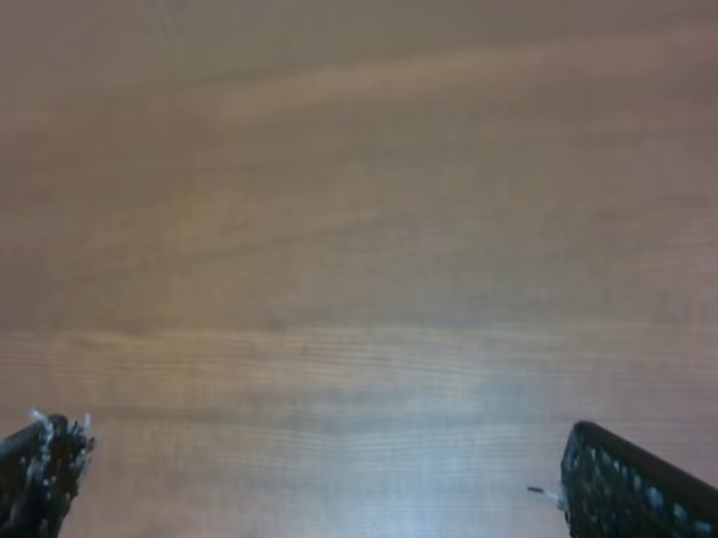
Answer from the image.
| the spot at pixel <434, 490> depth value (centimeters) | 35 |
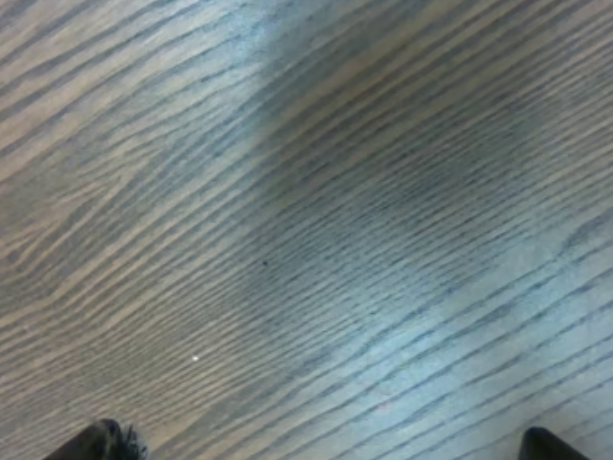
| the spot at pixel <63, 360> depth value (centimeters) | 23 |
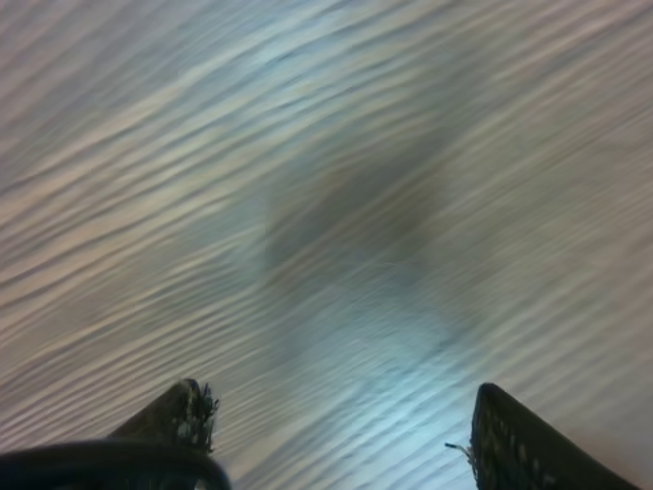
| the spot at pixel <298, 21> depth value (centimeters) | 18 |
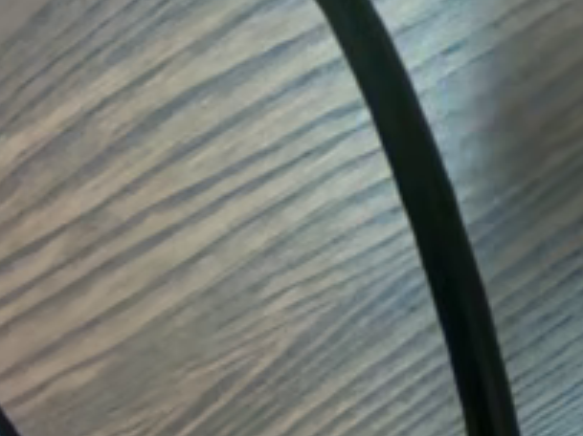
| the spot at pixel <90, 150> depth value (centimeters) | 22 |
